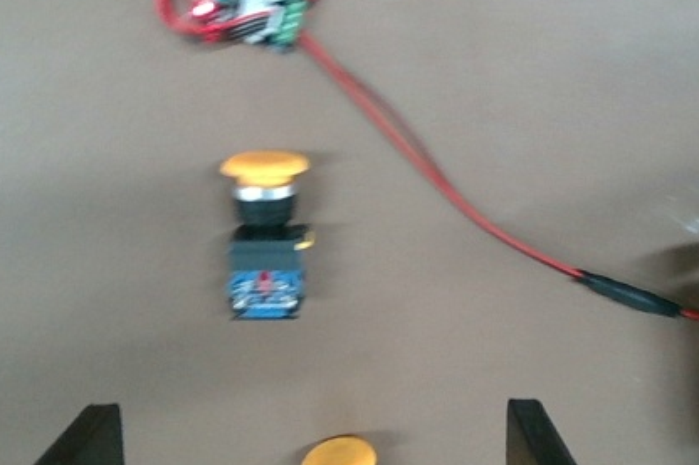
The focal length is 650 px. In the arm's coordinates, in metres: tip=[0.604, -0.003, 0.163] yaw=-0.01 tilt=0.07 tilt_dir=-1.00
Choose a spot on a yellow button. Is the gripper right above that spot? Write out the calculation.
Yellow button: pixel (338, 464)
Spot straight below the gripper: (326, 240)
Error right in the image ≈ 0.004 m
Error up in the image ≈ -0.110 m
Image right, in the arm's axes = (cos(yaw), sin(yaw)) = (cos(-0.01), sin(-0.01)) = (1.000, -0.010)
Image up, in the arm's axes = (-sin(yaw), cos(yaw)) = (0.010, 1.000)
Move = error right * image right + error up * image up = 0.004 * (1.000, -0.010) + (-0.110) * (0.010, 1.000) = (0.003, -0.110) m
New position = tip + move = (0.604, -0.003) + (0.003, -0.110) = (0.607, -0.113) m
Length of the move = sqrt(0.003^2 + (-0.110)^2) = 0.110 m
Lined up (within 0.02 m)? 0.110 >= 0.02, so no
